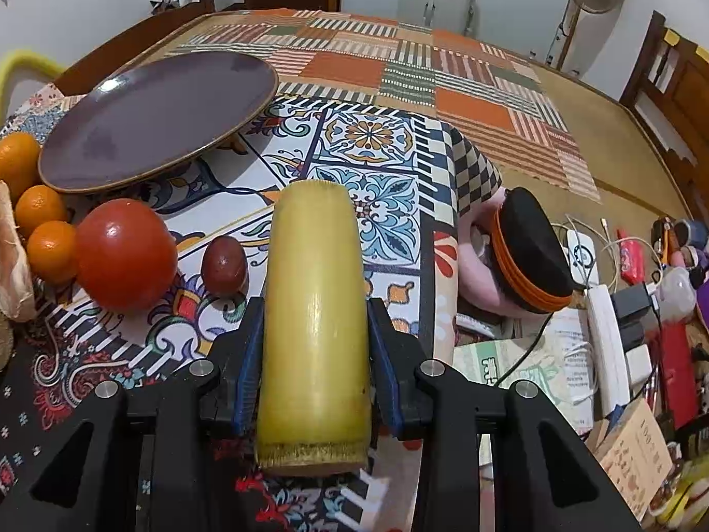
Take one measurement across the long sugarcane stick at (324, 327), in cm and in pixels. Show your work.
True size ~ 3.4 cm
Opposite edges: (263, 326), (367, 329)
Apparent size = sqrt((367 - 263)**2 + (329 - 326)**2) = 104 px
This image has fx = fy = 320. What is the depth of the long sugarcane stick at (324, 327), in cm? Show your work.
Depth = focal length * true size / apparent size = 320 * 3.4 / 104 = 10.5 cm
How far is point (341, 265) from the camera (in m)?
0.109
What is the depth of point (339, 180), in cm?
18.0
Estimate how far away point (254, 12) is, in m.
1.044
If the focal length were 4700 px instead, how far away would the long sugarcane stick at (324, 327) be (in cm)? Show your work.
Depth = focal length * true size / apparent size = 4700 * 3.4 / 104 = 153.7 cm
